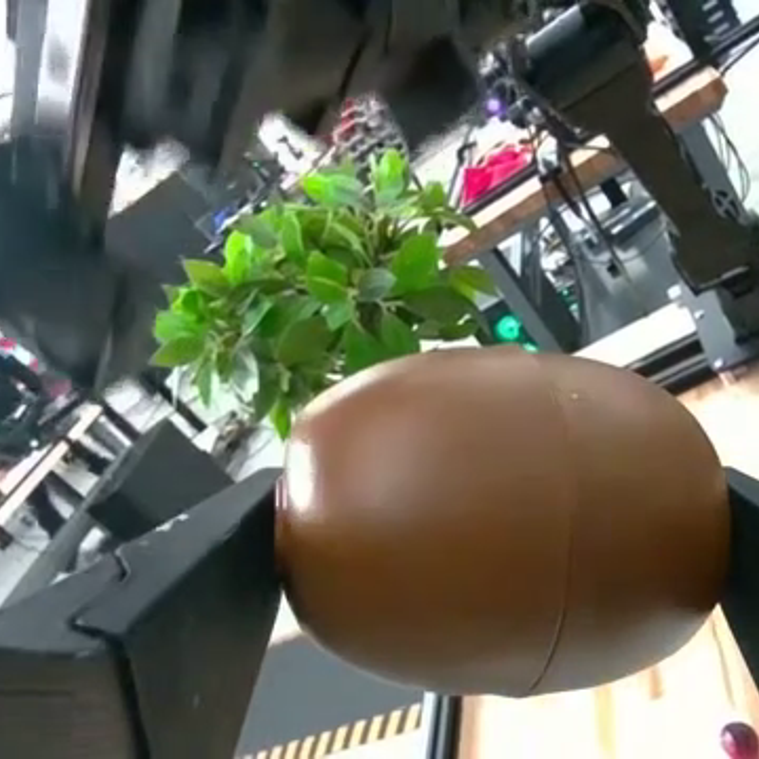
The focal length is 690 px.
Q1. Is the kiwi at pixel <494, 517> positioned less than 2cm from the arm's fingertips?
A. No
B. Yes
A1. A. No

